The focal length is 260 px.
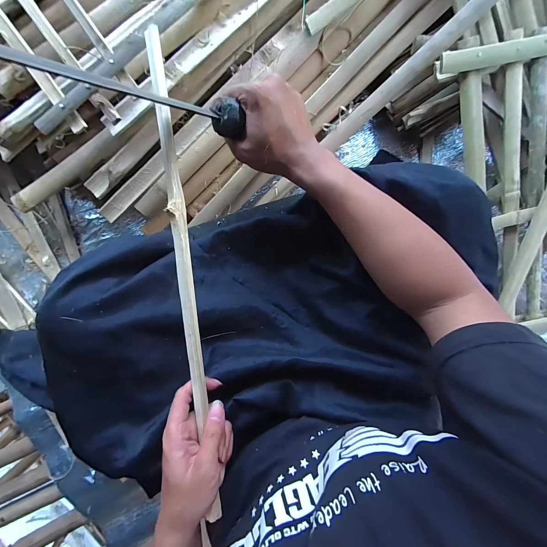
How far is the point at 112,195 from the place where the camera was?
0.452 m

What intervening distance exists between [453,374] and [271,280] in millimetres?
244

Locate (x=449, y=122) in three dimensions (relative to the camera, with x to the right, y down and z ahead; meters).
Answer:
(0.333, -0.285, 0.483)

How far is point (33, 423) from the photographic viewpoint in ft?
1.852

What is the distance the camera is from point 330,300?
372mm

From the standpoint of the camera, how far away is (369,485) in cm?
21.6

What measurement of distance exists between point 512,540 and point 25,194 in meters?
0.703

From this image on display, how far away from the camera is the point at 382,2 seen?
40.4cm

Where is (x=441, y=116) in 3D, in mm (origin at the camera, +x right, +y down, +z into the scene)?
(299, -280, 456)

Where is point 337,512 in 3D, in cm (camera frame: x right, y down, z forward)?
(5.3, 19.7, 21.1)

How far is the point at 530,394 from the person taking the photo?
0.584 feet

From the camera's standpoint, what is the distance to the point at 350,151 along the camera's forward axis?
513mm

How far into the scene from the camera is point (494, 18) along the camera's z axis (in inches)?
14.93

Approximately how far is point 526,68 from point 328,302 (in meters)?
0.469

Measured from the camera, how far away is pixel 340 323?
1.213 feet

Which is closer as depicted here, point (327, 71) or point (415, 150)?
point (327, 71)

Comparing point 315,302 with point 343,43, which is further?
point 343,43

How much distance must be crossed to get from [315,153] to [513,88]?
36.8 centimetres

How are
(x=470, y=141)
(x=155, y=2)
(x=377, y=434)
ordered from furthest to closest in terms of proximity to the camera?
(x=470, y=141)
(x=155, y=2)
(x=377, y=434)

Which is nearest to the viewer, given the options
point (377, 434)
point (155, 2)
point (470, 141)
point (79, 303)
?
point (377, 434)

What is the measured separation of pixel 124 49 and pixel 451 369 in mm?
564

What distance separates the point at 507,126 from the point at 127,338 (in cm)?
64.7
